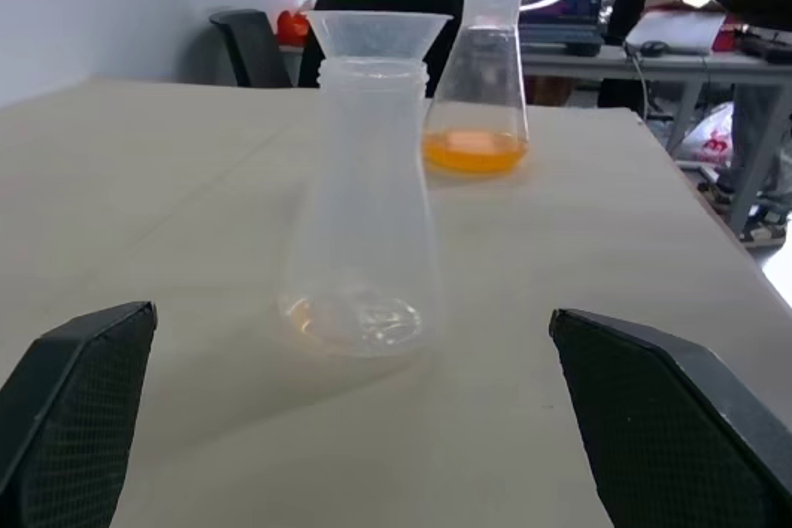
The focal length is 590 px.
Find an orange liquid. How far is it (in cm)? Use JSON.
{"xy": [455, 151], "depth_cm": 46.5}
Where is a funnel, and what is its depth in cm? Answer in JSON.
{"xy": [349, 33], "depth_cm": 22.2}
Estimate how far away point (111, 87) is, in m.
0.860
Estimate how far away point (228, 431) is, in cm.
22.6
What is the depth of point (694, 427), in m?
0.066
